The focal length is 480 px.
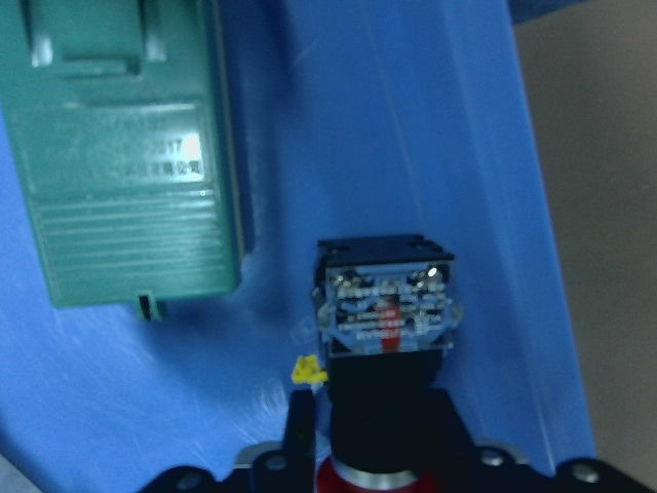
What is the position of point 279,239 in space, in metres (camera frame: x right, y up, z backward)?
(-0.015, 0.003, -0.140)

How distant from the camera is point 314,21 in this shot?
12.4cm

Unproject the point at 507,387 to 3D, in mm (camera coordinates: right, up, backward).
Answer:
(55, -43, -148)

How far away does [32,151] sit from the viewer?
9.9cm

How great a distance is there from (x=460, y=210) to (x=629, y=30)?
7.4cm

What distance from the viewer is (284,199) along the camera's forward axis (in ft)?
0.45

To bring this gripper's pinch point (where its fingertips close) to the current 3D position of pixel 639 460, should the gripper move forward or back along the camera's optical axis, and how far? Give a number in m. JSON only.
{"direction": "forward", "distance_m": 0.024}

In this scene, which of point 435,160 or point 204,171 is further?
point 435,160

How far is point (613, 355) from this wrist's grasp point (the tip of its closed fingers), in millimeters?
90

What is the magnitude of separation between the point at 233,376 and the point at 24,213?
0.08 meters

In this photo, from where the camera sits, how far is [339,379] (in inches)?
4.94

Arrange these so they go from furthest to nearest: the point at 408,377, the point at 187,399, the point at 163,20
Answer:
the point at 187,399 → the point at 408,377 → the point at 163,20

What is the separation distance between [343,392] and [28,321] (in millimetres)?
94

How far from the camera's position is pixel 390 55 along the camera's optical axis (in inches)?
4.93

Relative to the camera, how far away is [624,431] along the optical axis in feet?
0.59

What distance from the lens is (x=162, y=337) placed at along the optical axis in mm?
145

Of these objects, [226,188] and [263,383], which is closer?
[226,188]

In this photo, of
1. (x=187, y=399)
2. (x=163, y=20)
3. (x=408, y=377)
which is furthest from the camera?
(x=187, y=399)

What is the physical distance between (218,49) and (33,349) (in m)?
0.10

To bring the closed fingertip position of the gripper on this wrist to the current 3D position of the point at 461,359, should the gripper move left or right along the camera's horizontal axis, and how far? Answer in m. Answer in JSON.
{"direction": "right", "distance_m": 0.030}

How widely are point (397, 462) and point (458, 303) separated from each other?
46mm

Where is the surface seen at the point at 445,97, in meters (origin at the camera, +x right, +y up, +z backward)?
(0.029, 0.038, -0.119)

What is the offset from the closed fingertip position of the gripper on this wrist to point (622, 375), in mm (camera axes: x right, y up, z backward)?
(93, 11, -12)

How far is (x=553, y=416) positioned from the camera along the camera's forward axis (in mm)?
141

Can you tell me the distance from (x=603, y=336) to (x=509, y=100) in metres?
0.10

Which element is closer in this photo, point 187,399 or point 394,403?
point 394,403

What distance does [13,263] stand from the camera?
0.13m
